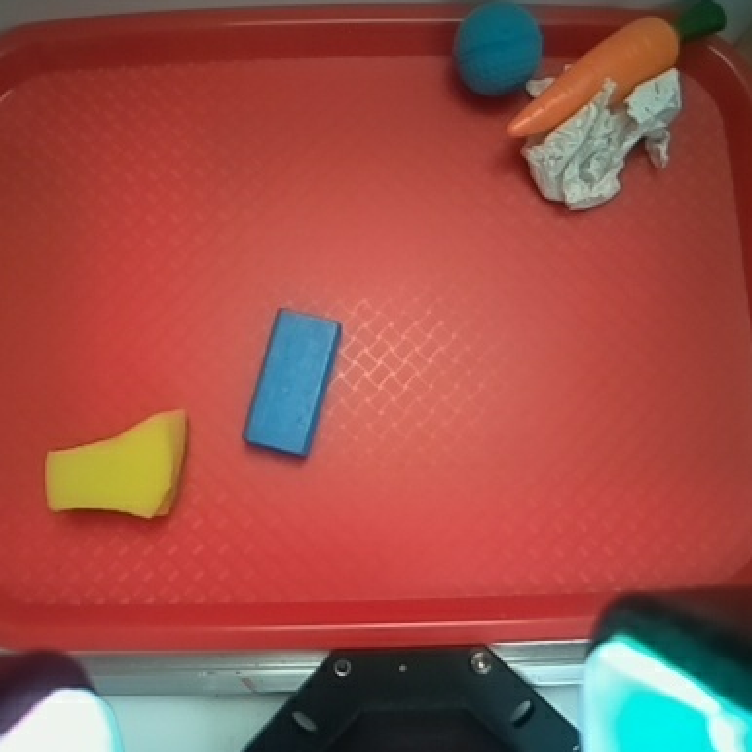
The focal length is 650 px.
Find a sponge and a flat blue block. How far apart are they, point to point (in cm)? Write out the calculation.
Sponge: at (119, 470), depth: about 26.5 cm
Flat blue block: at (293, 382), depth: about 28.0 cm
Gap across the image: about 8.0 cm
Depth gap = 28.0 - 26.5 = 1.5 cm
Total distance = sqrt(gap across the image^2 + depth gap^2) = sqrt(8.0^2 + 1.5^2) = 8.1 cm
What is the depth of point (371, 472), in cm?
29.4
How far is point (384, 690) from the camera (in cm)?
26.3
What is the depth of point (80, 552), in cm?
29.1
